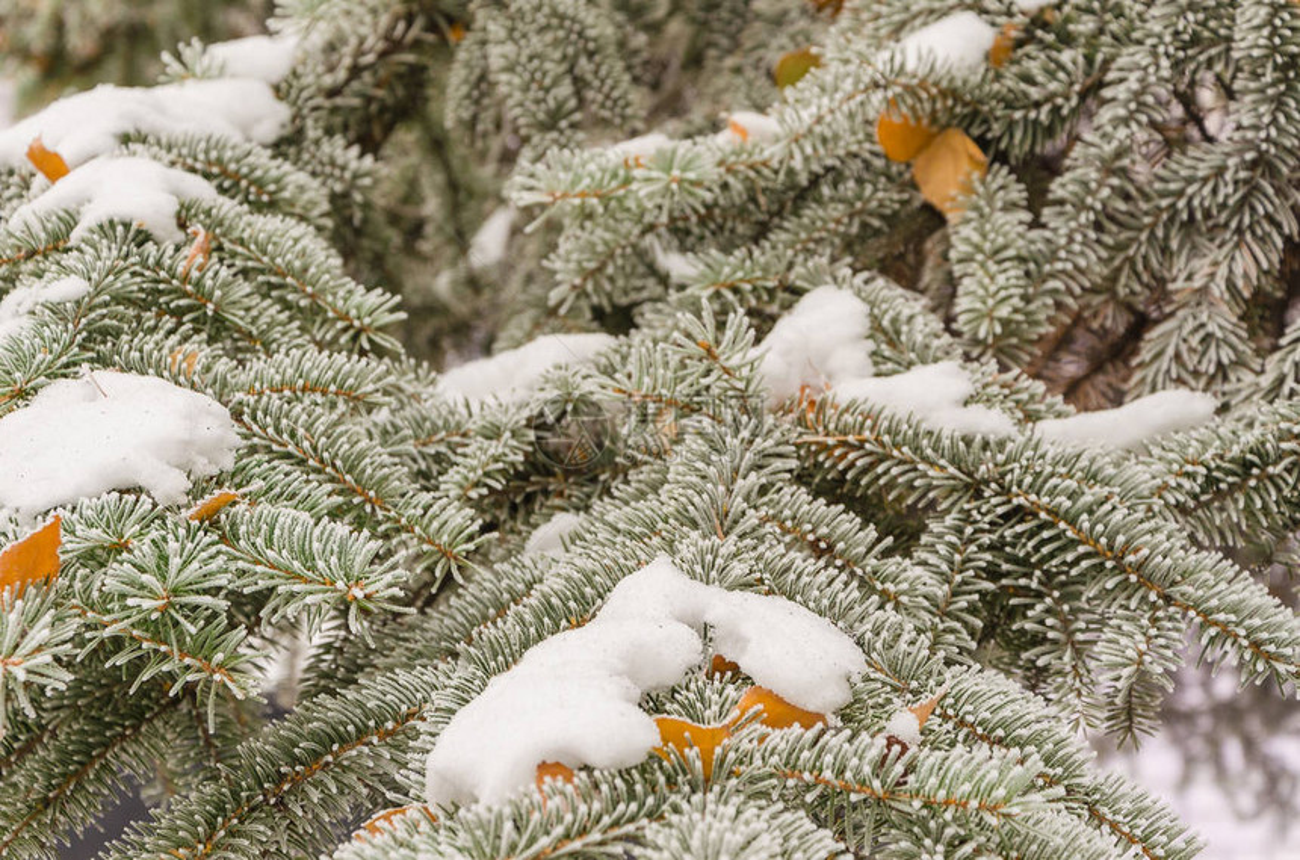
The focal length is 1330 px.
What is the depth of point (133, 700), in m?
0.770
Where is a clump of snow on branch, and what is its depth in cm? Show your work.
Location: (620, 670)
Edge pixels: (430, 754), (817, 615)
Size in pixels = √((817 − 430)² + (754 − 615)²) = 411 px
Actual size ≈ 18.9 cm
Distance from the camera = focal length × actual size ÷ size in pixels = 1330 × 18.9 ÷ 411 = 61.2 cm
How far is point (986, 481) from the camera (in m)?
0.764
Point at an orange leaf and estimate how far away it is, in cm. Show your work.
Location: (777, 709)
Edge pixels: (741, 699), (823, 723)
Size in pixels = √((823 − 741)² + (723 − 699)²) = 85 px
Actual size ≈ 3.9 cm
Distance from the camera = focal length × actual size ÷ size in pixels = 1330 × 3.9 ÷ 85 = 61.0 cm
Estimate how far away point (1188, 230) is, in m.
0.918
